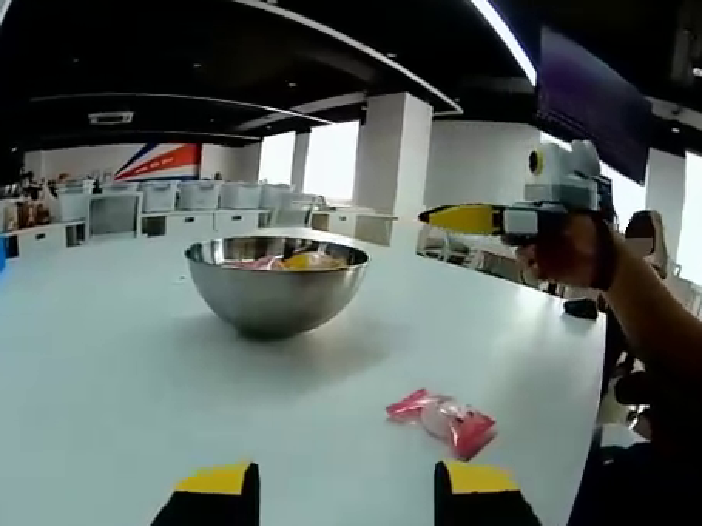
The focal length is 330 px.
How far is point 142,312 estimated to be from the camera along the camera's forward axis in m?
0.359

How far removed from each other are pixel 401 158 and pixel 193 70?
3191 millimetres

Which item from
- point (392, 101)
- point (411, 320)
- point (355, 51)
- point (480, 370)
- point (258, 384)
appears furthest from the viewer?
point (392, 101)

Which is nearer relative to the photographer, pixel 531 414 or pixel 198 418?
pixel 198 418

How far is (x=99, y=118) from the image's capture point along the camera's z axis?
436.3cm

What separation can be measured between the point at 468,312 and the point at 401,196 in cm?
416.1

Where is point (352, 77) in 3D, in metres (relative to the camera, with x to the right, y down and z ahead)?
(0.029, -2.659, 4.116)

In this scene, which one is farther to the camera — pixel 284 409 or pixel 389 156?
pixel 389 156

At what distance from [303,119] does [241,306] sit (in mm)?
6302

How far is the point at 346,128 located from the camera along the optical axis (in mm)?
5528

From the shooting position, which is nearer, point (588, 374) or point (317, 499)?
point (317, 499)

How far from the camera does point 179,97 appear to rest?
15.224 ft

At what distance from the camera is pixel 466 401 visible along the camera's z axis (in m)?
0.252

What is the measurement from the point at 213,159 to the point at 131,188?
17.041 ft

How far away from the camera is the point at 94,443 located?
0.139 m

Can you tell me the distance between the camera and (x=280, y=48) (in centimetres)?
323.7

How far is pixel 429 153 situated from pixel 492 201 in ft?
4.566

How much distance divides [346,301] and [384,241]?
13.399ft

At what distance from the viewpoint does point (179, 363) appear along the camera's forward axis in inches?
10.20

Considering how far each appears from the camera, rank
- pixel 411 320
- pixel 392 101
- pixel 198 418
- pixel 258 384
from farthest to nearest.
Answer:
pixel 392 101 → pixel 411 320 → pixel 258 384 → pixel 198 418

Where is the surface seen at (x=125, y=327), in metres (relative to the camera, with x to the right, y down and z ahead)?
(-0.265, 0.066, 0.311)

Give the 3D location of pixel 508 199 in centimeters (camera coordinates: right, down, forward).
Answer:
(231.8, -100.2, 439.3)

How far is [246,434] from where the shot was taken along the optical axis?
0.612ft
